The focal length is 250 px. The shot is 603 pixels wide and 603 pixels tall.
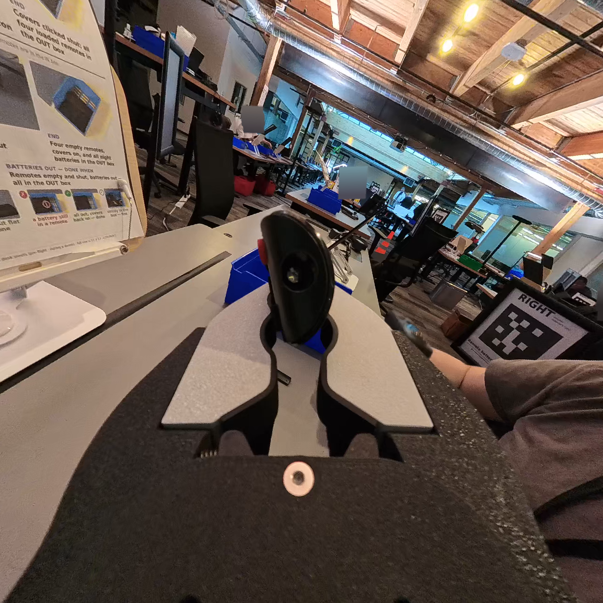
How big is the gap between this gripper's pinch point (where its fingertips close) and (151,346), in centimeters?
36.1

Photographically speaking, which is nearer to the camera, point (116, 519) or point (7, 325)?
point (116, 519)

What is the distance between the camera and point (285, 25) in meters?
4.612

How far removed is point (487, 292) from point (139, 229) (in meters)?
3.559

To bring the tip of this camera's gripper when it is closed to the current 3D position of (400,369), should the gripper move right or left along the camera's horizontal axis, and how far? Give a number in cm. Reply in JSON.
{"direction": "right", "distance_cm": 3.2}

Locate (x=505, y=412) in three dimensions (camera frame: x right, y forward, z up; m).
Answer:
(0.364, 0.451, -0.199)

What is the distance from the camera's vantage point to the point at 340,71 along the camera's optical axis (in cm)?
491.4

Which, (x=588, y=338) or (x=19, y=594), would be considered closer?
(x=19, y=594)

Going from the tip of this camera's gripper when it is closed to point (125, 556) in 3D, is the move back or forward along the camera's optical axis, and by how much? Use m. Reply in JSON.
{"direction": "back", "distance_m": 0.105}

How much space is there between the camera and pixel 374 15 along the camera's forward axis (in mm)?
4290

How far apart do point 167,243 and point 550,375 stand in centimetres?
86.2

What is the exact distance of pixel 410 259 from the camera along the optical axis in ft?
7.540

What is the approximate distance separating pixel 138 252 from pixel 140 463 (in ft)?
2.164

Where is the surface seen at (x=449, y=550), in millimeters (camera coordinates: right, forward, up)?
(24, 41, -40)

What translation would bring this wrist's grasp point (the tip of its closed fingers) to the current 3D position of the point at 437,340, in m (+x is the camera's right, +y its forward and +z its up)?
(1.591, 2.810, -0.464)

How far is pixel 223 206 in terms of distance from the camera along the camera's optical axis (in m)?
1.595

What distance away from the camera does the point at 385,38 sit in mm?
4661

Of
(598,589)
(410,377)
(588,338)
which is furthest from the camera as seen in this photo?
(588,338)

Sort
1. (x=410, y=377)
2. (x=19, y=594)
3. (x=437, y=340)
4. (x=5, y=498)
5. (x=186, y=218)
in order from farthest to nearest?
(x=437, y=340), (x=186, y=218), (x=5, y=498), (x=410, y=377), (x=19, y=594)

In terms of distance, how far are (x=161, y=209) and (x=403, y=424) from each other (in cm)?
310.0

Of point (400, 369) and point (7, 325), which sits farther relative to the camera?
point (7, 325)

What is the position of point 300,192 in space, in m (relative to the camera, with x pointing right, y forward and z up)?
(-0.007, 2.380, 1.024)

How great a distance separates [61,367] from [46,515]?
0.166 m

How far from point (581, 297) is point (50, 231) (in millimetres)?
2755

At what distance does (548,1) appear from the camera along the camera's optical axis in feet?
7.948

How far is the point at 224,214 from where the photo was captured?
1.663 m

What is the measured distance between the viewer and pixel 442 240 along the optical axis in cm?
213.1
